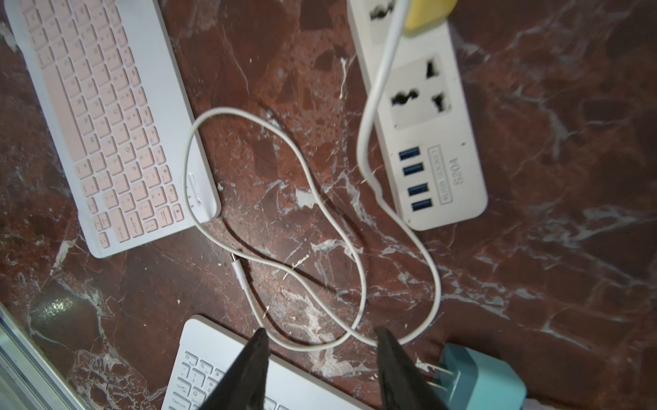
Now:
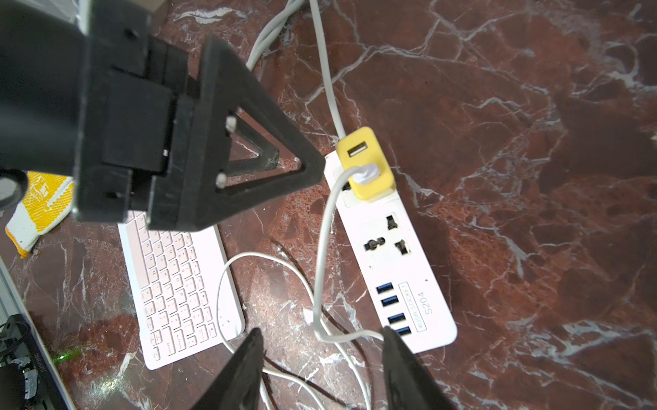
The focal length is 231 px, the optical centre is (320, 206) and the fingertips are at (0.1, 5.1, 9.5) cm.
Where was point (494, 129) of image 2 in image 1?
out of view
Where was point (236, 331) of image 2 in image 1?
[209, 213]
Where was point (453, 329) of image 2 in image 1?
[483, 201]
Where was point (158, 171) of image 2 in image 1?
out of view
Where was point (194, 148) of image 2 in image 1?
out of view
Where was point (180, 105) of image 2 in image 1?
out of view
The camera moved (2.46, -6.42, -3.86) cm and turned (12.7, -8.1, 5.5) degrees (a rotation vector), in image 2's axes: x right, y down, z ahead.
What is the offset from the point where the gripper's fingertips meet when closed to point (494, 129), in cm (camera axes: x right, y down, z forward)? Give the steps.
Match in image 1: out of view, so can't triangulate
Estimated depth ≈ 18.9 cm
Right of the camera ≈ 14.3 cm
Down from the camera ≈ -5.9 cm
Offset = (right, down, depth) − fingertips = (14.3, -5.9, 18.9) − (0.1, 5.1, 9.5) = (14.2, -11.0, 9.4) cm
Between the fingers? no
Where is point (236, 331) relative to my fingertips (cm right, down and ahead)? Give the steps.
Match in image 1: (209, 213)
Lens distortion: small, but non-square pixels can throw off triangulation
Estimated depth ≈ 24.3 cm
Right of the camera ≈ -8.9 cm
Down from the camera ≈ 12.3 cm
Offset = (right, down, depth) − fingertips = (-8.9, 12.3, 24.3) − (0.1, 5.1, 9.5) = (-9.0, 7.2, 14.8) cm
Between the fingers? no
